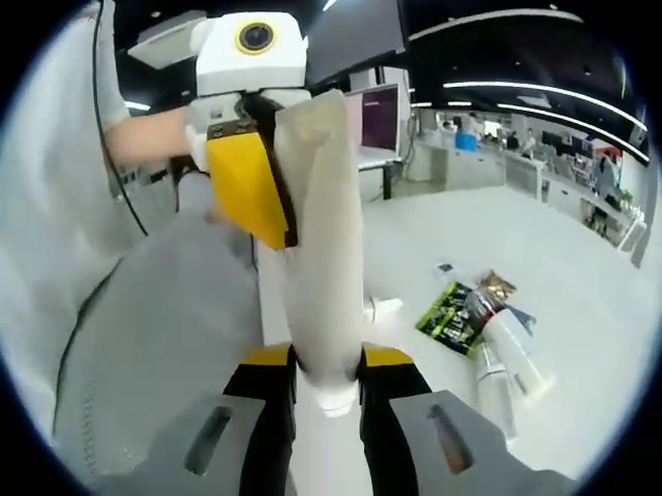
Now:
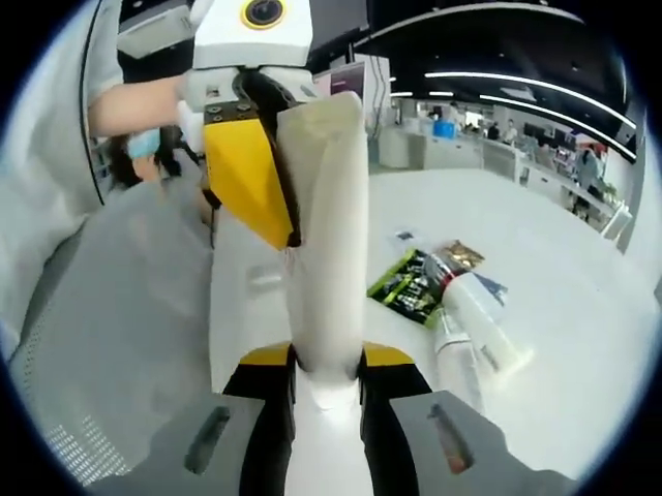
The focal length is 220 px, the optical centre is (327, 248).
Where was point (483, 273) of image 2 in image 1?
[516, 305]
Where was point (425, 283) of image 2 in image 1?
[466, 316]
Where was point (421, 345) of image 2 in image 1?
[464, 374]
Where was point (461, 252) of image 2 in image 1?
[496, 283]
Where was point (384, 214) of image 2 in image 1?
[423, 242]
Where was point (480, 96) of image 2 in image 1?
[498, 105]
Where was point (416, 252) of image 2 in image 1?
[457, 285]
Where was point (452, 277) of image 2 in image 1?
[493, 314]
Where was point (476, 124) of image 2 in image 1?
[495, 134]
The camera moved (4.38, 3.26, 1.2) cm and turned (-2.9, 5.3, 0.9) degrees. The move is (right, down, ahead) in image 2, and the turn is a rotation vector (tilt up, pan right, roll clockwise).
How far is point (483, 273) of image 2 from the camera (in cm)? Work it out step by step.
In image 1: (516, 305)
Lens distortion: too large to triangulate
Estimated depth ≈ 26.0 cm
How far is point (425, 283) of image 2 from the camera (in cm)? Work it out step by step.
In image 1: (466, 316)
Lens distortion: too large to triangulate
Estimated depth ≈ 25.2 cm
